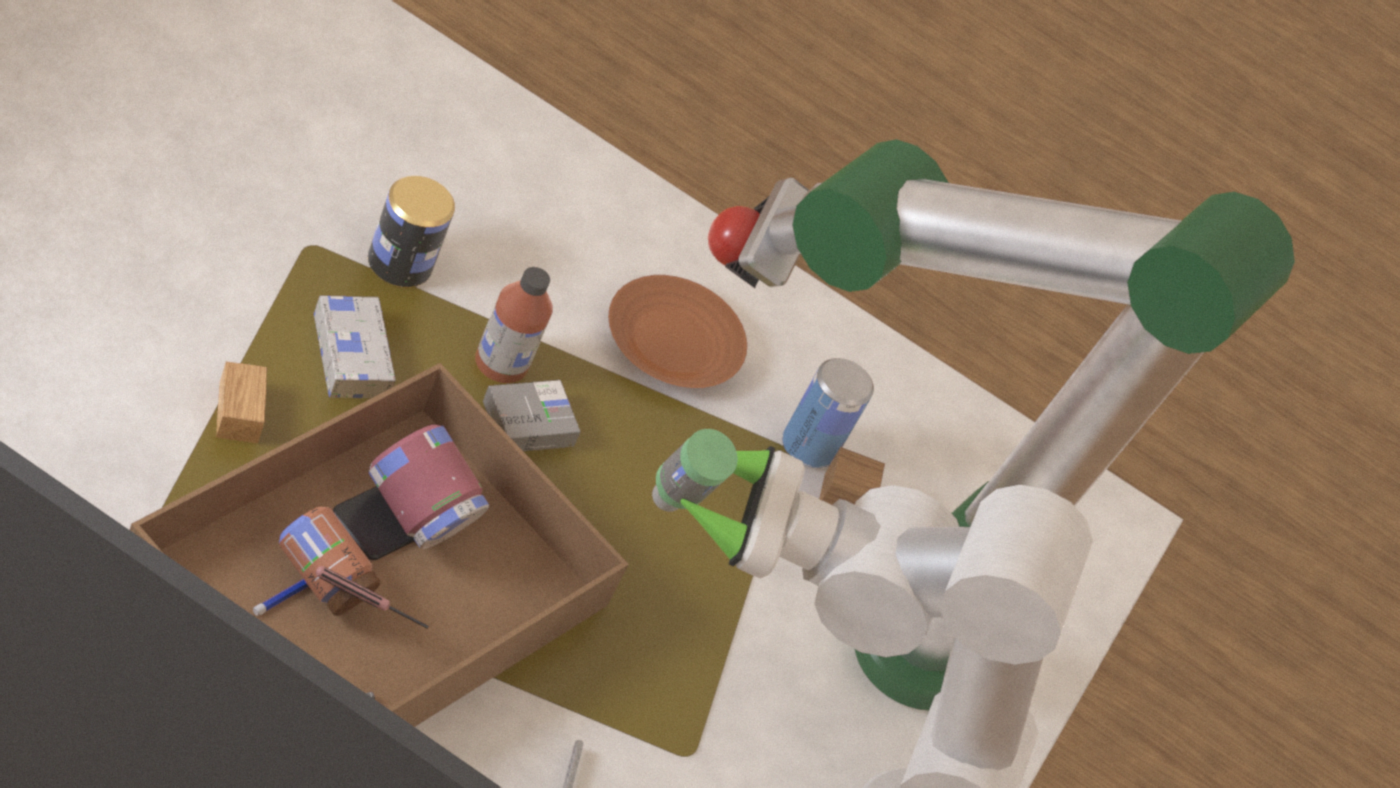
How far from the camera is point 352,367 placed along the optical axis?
2.817 m

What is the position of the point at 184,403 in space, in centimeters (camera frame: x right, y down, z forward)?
(-53.2, 1.0, 276.0)

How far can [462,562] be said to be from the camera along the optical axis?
2.740 m

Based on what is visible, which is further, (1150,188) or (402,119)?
(1150,188)

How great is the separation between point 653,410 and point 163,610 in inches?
35.80

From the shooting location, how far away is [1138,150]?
473.3cm

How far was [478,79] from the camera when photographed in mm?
3203

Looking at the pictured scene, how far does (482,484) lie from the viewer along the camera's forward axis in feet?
9.225

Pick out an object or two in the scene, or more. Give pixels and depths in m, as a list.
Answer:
- can (827, 412): 2.906 m
- block (241, 402): 2.734 m

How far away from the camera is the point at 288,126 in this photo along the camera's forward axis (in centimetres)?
305.4

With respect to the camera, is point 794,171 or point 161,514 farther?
point 794,171

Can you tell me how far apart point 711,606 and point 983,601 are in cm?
52.5

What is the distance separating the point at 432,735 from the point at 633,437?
0.468 metres

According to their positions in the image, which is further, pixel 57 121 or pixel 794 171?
pixel 794 171

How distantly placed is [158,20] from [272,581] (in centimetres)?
78.7

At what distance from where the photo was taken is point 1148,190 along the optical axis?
467.2 cm

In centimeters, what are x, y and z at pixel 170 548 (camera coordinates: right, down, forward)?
(-52.2, 15.2, 263.7)

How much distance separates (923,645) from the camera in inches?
109.37
